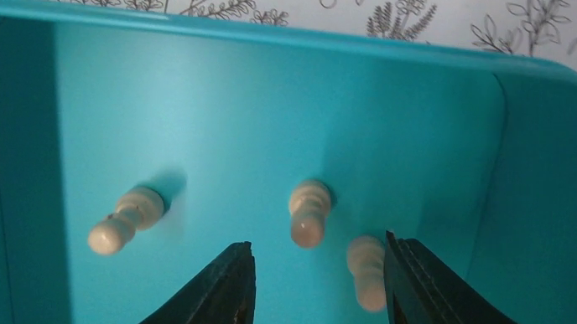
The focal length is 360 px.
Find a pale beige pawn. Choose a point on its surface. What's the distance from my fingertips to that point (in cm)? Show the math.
Where the fingertips would meet: pixel (326, 261), depth: about 9.5 cm
Pale beige pawn: pixel (366, 249), depth: about 13.2 cm
Forward = object depth - fingertip depth = 13.2 - 9.5 = 3.7 cm
Right of the fingertips: about 1.5 cm
Down from the fingertips: about 0.9 cm
Distance = sqrt(forward^2 + right^2 + down^2) = sqrt(3.7^2 + 1.5^2 + 0.9^2) = 4.1 cm
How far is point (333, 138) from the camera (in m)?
0.129
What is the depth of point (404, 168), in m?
0.131
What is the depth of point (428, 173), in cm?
13.2
